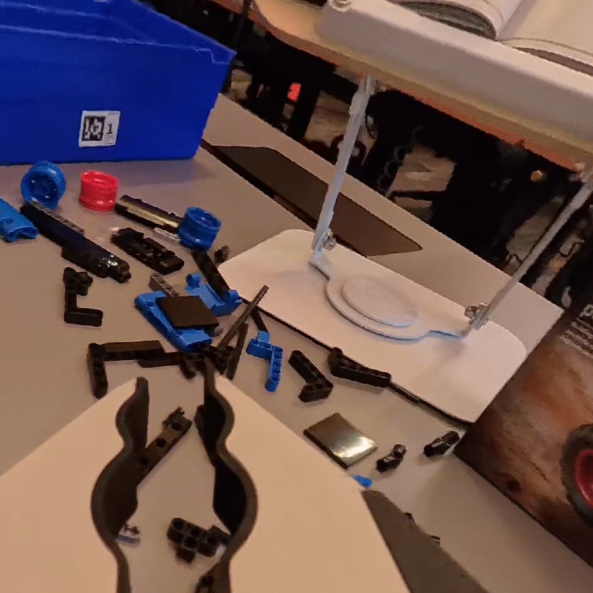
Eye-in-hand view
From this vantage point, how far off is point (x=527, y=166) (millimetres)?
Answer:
2153 millimetres
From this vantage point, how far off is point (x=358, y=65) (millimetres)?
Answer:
389 millimetres
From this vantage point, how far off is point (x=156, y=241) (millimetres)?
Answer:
438 millimetres
